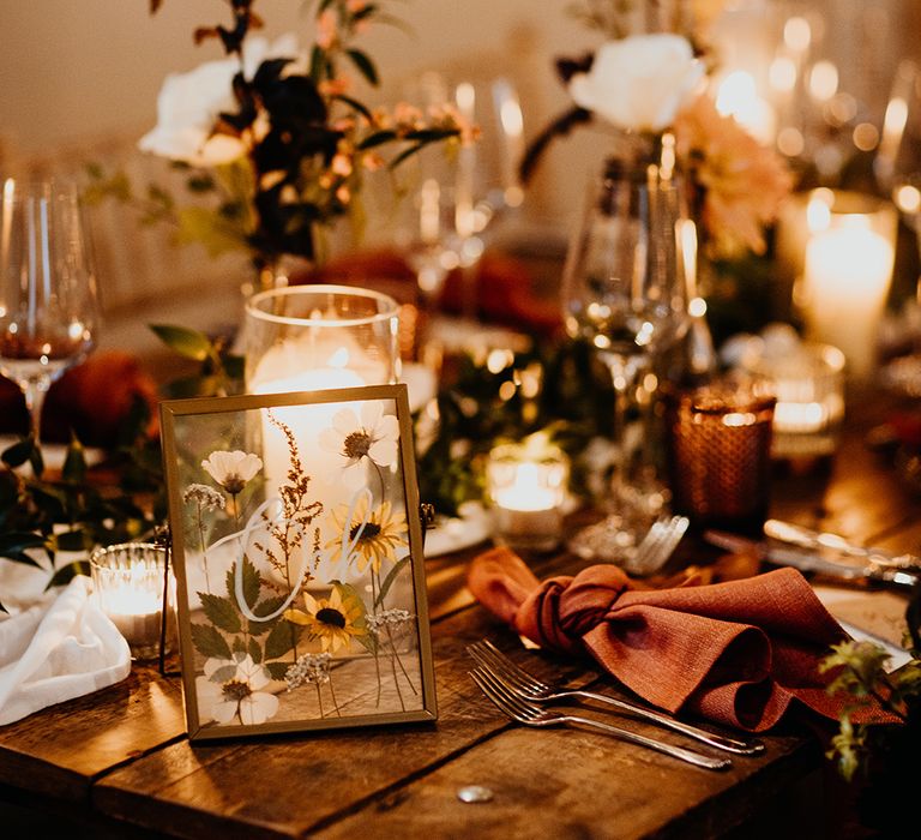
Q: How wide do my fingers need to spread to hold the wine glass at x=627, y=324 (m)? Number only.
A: 0.08
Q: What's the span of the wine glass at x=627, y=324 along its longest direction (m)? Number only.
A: 0.25
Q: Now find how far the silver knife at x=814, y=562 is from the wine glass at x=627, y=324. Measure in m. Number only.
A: 0.19
